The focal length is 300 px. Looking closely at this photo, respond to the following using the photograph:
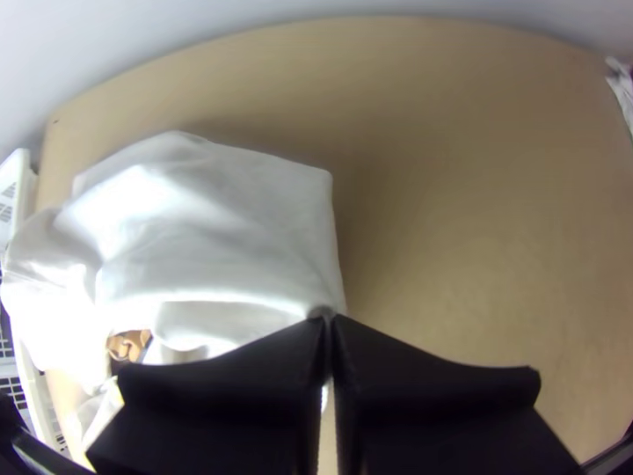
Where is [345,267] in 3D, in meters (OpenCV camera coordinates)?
(0.024, 0.026, 0.259)

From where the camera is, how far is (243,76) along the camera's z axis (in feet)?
0.995

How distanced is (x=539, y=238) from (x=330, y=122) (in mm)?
254

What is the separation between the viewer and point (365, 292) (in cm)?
25.4

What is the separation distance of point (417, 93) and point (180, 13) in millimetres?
376

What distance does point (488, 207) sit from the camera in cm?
26.9

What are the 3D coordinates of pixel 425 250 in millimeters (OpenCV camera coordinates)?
(98, 11, 261)

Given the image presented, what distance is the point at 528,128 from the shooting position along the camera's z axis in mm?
289

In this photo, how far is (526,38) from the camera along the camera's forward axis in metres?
0.329

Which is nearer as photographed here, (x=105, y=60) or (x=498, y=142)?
(x=498, y=142)

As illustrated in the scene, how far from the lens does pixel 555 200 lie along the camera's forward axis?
27.0 cm

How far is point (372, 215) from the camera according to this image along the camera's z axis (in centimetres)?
26.8

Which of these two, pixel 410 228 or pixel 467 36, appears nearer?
pixel 410 228

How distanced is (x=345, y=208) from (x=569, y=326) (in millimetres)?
287

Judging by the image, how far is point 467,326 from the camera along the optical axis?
246 mm

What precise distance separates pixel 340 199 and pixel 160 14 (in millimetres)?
413

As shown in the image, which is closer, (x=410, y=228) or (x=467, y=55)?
(x=410, y=228)
